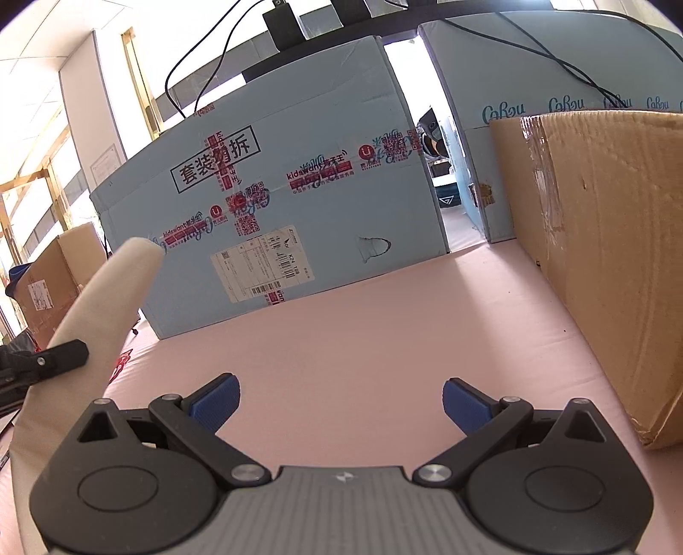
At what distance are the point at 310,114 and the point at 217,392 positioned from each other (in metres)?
0.312

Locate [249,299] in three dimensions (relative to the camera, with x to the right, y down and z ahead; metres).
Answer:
(-0.125, -0.007, 0.420)

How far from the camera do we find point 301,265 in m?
0.390

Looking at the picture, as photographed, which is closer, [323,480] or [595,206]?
[323,480]

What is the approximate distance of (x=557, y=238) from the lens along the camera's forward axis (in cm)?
18.4

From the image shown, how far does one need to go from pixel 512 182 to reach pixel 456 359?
19.5 centimetres

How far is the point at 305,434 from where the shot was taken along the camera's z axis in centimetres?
19.5

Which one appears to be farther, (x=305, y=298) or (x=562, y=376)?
(x=305, y=298)

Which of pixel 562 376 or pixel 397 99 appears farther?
pixel 397 99

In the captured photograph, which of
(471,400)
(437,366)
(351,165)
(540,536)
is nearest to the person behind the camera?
(540,536)

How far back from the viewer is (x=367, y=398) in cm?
20.7

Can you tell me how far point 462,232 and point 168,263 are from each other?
41.8 cm

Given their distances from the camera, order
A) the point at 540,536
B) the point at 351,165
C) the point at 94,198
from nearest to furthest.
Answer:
the point at 540,536 → the point at 351,165 → the point at 94,198

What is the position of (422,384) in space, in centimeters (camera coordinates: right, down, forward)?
(5.2, 5.2, 20.0)

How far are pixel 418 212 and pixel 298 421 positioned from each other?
10.09 inches

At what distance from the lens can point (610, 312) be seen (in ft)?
0.397

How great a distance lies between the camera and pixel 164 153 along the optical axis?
0.337 meters

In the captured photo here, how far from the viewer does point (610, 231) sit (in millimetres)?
104

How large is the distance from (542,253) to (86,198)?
354.3 cm

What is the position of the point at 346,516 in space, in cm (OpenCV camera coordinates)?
(0.1, 3.5, 4.5)

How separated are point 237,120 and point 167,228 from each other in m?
0.176

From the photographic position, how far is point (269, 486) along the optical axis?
0.051m

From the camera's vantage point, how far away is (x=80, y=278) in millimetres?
517
